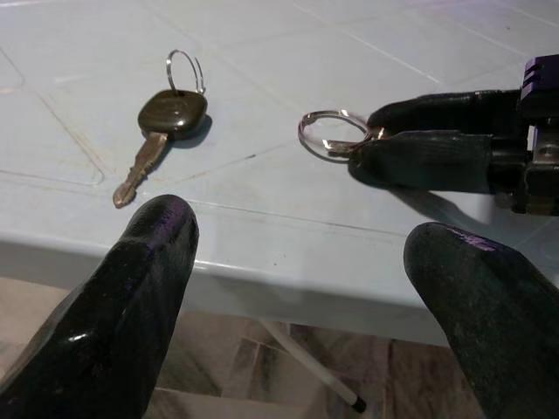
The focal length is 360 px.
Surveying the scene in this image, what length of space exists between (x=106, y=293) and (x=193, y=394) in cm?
84.8

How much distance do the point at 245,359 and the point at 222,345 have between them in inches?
2.56

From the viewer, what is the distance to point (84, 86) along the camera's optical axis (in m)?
0.208

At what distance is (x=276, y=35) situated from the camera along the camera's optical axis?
0.270 m

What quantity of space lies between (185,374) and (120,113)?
0.759 m

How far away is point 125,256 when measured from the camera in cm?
6.9

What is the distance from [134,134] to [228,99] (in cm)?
5.9

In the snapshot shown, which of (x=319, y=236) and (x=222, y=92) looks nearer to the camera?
(x=319, y=236)

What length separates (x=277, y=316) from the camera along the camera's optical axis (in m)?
0.154

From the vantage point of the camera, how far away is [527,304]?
0.062m

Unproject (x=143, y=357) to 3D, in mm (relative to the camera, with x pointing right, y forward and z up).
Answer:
(-26, 66, -28)

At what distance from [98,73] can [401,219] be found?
19.7 centimetres

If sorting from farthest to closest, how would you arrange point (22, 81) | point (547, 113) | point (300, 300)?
point (22, 81) → point (300, 300) → point (547, 113)

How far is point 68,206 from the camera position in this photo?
15.4 centimetres

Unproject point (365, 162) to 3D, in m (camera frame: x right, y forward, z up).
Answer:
(0.041, 0.173, 0.023)

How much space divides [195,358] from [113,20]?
750mm

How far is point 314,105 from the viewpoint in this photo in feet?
0.707

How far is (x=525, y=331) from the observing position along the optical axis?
0.061 m

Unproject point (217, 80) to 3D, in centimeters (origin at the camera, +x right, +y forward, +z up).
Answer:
(-4.0, 22.3, 8.1)

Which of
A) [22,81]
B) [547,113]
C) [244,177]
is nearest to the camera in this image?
[547,113]

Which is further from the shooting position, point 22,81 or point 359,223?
point 22,81

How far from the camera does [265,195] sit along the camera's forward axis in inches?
6.59

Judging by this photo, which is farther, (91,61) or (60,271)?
(91,61)
